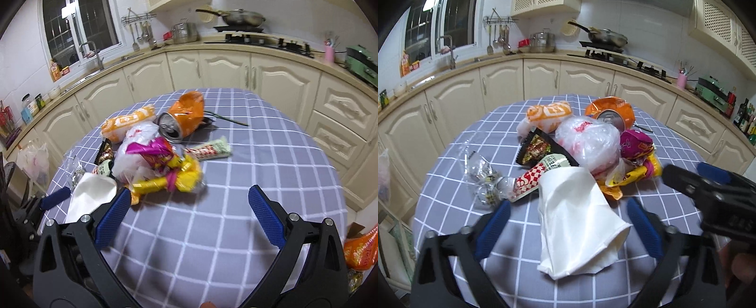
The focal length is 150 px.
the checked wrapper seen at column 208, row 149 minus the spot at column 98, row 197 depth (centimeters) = 6.0
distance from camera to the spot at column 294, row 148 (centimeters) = 18.9
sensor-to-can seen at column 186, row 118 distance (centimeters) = 21.5
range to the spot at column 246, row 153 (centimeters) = 20.3
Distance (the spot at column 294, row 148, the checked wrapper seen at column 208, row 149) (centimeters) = 14.2
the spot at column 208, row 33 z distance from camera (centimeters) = 125.8
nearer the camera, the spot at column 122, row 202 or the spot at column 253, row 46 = spot at column 122, row 202
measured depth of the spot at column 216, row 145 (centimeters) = 21.3
